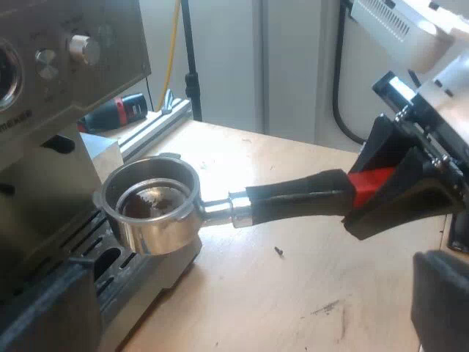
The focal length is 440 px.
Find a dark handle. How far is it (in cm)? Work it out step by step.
Pixel: (325, 193)
Edges: (251, 201), (354, 190)
Size in pixels = sqrt((354 - 251)^2 + (201 - 190)^2) = 104 px
True size ≈ 6.7 cm
Depth = focal length * true size / size in pixels = 440 * 6.7 / 104 = 28.3 cm
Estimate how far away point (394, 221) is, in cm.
29.4
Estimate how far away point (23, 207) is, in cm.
44.3
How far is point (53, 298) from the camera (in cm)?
9.2
